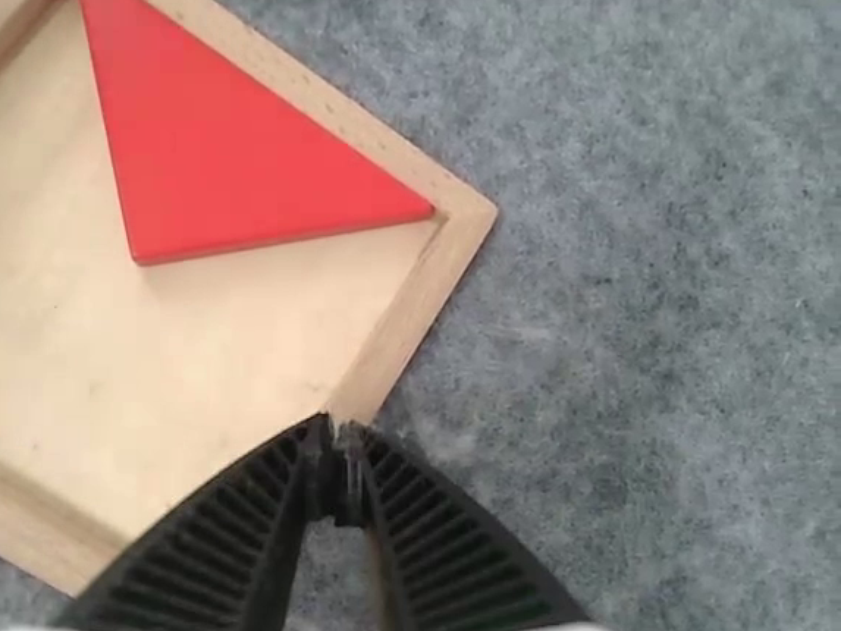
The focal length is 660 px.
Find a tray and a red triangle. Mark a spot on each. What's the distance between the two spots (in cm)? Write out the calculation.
Tray: at (408, 310), depth ≈ 15.4 cm
Red triangle: at (217, 148), depth ≈ 14.8 cm
Offset across the image ≈ 5.6 cm
Depth offset = 15.4 - 14.8 = 0.6 cm
Straight-line distance = √(offset across the image² + depth offset²) = √(5.6² + 0.6²) = 5.6 cm
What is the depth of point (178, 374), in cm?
14.8
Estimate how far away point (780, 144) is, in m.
0.192
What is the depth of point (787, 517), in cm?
17.9
